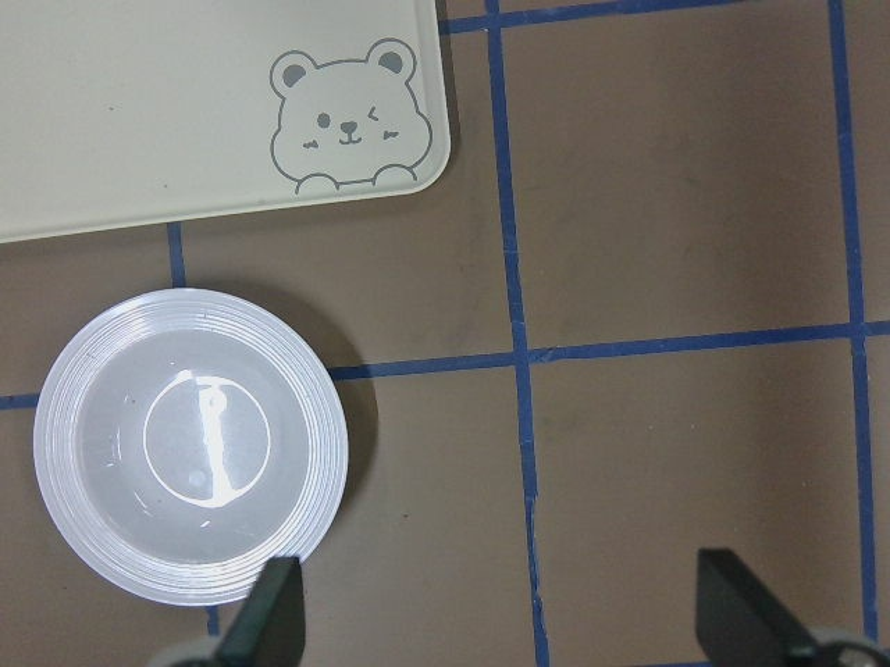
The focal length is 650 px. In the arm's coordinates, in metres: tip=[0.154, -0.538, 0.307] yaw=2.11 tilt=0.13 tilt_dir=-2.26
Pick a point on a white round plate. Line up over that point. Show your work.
White round plate: pixel (189, 427)
Going straight down, the gripper lands at: (485, 417)
Gap right in the image: about -0.219 m
Gap up in the image: about -0.003 m
Image right, in the arm's axes = (cos(yaw), sin(yaw)) = (cos(2.11), sin(2.11)) = (-0.513, 0.858)
Image up, in the arm's axes = (-sin(yaw), cos(yaw)) = (-0.858, -0.513)
Move = gap right * image right + gap up * image up = -0.219 * (-0.513, 0.858) + (-0.003) * (-0.858, -0.513) = (0.115, -0.186) m
Target = tip + move = (0.154, -0.538) + (0.115, -0.186) = (0.269, -0.724) m
Distance to move = sqrt(0.115^2 + (-0.186)^2) = 0.219 m
Lined up before the move (within 0.02 m)? 0.219 >= 0.02, so no
